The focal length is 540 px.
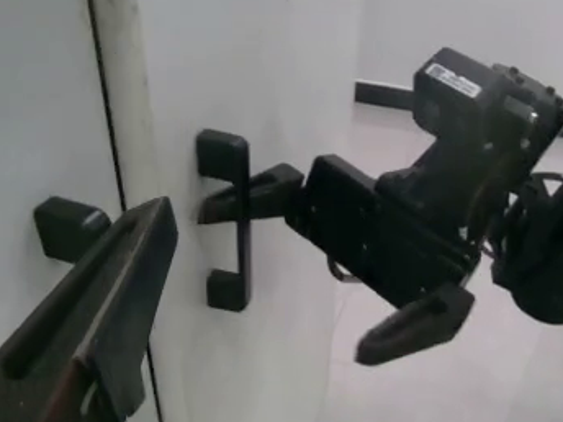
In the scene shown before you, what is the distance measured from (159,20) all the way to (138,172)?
2.20 inches

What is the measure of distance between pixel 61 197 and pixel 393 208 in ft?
0.481

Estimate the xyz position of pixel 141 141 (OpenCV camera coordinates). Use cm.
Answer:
(-5.1, -2.5, 20.6)

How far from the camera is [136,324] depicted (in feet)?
0.336

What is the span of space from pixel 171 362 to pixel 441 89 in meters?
0.178

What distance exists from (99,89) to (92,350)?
13.8 centimetres

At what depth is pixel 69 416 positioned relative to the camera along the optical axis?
0.077m

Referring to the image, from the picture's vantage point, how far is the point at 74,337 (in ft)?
0.279

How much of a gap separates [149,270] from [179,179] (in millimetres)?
120

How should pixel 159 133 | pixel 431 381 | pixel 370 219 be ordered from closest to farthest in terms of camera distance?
1. pixel 159 133
2. pixel 370 219
3. pixel 431 381

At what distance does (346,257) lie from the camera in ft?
0.948

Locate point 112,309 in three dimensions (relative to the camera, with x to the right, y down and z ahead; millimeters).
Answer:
(-28, 17, 92)

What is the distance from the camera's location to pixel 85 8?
0.613ft

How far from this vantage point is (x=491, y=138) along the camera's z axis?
0.767ft

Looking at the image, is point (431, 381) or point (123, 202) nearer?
point (123, 202)

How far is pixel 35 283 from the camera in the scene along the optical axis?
0.187 metres

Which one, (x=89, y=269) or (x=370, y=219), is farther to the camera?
(x=370, y=219)

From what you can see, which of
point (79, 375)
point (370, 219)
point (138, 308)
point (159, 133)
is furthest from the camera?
point (370, 219)

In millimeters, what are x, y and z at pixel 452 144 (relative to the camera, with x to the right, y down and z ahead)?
(80, -31, 245)

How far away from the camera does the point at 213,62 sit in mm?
241

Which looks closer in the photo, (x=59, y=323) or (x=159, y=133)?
(x=59, y=323)

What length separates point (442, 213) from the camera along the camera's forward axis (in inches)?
9.85

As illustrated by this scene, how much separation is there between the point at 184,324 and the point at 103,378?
0.179 metres
